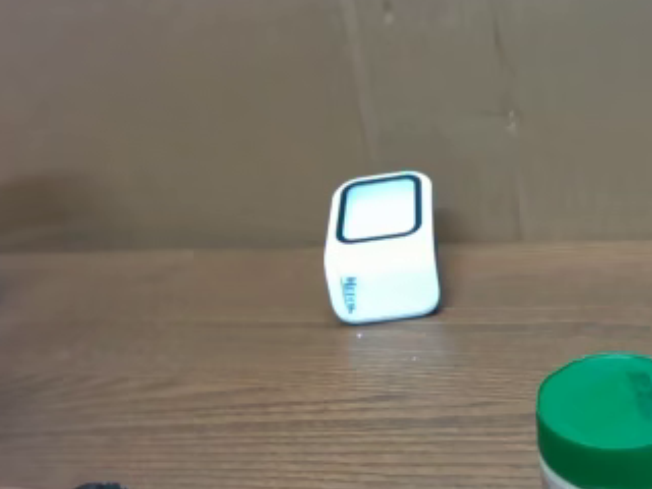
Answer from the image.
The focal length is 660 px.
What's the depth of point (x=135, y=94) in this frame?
79.7 centimeters.
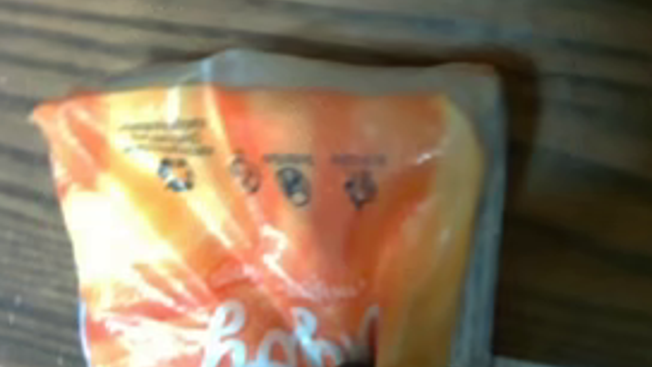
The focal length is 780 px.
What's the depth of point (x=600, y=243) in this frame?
9.7 centimeters.
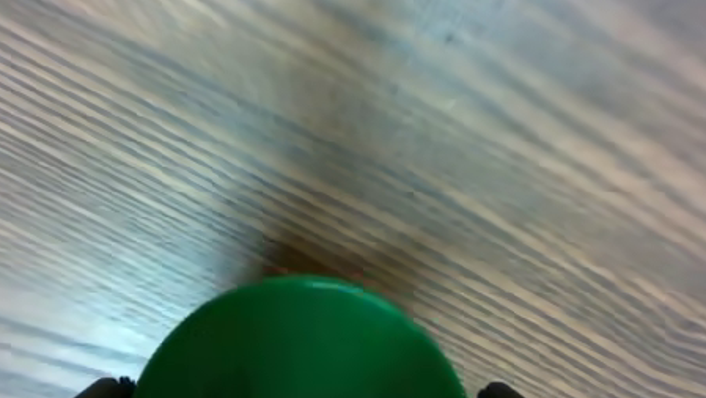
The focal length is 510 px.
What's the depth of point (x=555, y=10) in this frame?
14.8 centimeters.
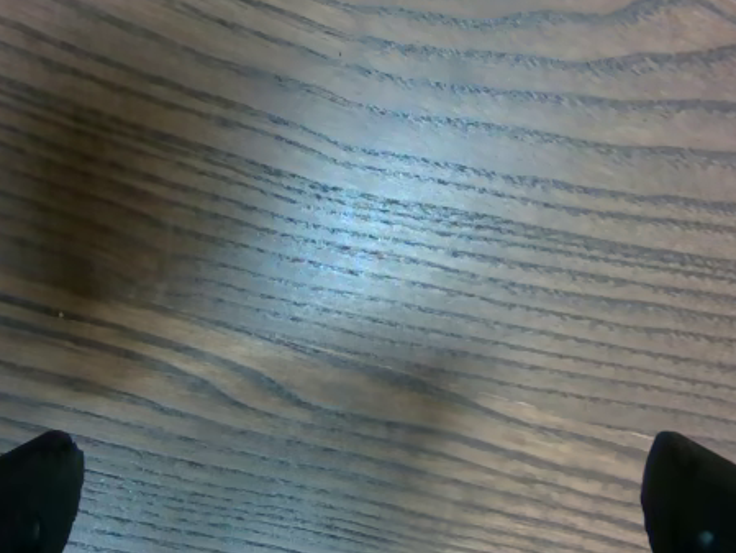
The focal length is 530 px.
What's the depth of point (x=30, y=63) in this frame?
11.3 centimeters.
